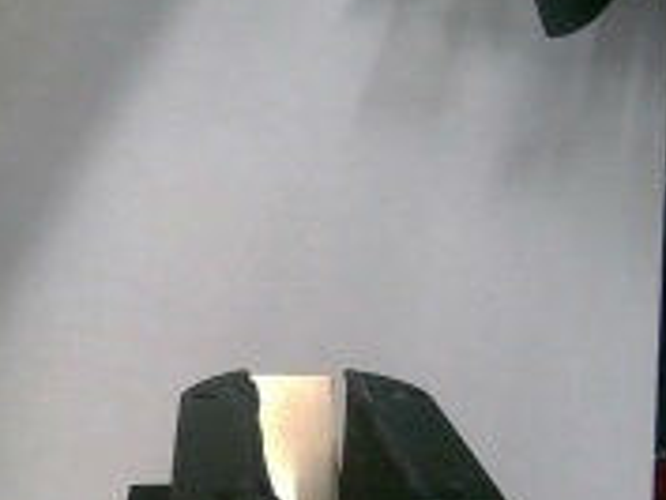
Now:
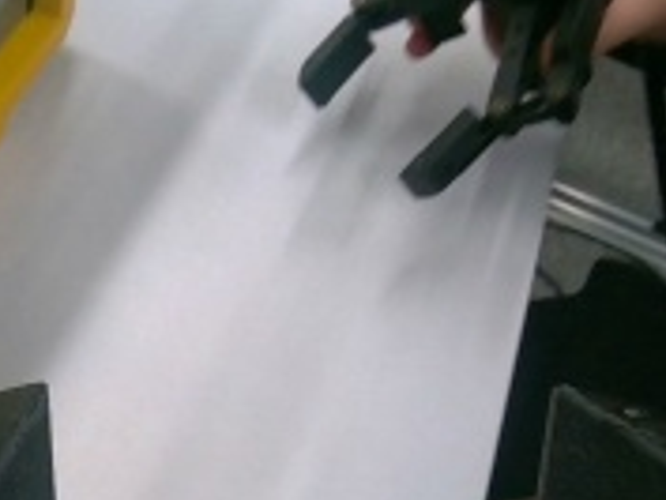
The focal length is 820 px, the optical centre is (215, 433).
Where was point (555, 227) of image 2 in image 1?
hidden
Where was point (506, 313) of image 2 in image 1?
[645, 201]
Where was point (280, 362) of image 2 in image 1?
[354, 278]
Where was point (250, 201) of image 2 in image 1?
[286, 54]
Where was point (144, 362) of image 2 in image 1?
[155, 284]
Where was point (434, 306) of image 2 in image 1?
[556, 194]
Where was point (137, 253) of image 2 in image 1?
[131, 127]
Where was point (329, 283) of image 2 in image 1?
[409, 165]
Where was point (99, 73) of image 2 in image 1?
out of view
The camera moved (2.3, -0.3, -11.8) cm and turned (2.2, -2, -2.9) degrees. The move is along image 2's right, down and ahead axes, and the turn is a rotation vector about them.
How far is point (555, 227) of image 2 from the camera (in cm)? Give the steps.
Same point in image 1: hidden, so can't triangulate
Estimated depth ≈ 133.7 cm
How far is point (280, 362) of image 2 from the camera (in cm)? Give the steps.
Same point in image 1: (354, 278)
Lens distortion: small
Corrected for the turn = (354, 278) rotated by (-2.2, 2, 2.9) degrees = (390, 317)
Shift in x = 390 - 280 = 110 px
Pixels from centre = 390 - 215 = 175 px
Depth = (focal length * move right - pixels from centre * move ahead) / shift = (820 * 2.3 - 175 * (-11.8)) / 110 = (1886 - (-2065)) / 110 = 3951 / 110 = 35.9 cm
